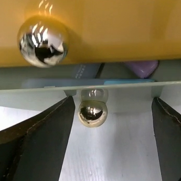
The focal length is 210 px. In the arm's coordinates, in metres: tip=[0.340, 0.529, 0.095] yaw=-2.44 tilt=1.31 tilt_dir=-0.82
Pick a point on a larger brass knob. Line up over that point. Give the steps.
Larger brass knob: at (42, 41)
Spot straight below the gripper: (125, 121)
Gap right in the image ≈ -0.017 m
Gap up in the image ≈ 0.005 m
Image right, in the arm's axes = (cos(yaw), sin(yaw)) = (cos(-2.44), sin(-2.44)) = (-0.764, -0.645)
Image up, in the arm's axes = (-sin(yaw), cos(yaw)) = (0.645, -0.764)
Move = gap right × image right + gap up × image up = -0.017 × (-0.764, -0.645) + 0.005 × (0.645, -0.764) = (0.016, 0.007) m
Goal = tip + move = (0.340, 0.529) + (0.016, 0.007) = (0.356, 0.536) m
Distance to move = √(0.016² + 0.007²) = 0.017 m
Lined up before moving (within 0.02 m)? 0.017 < 0.02, so yes
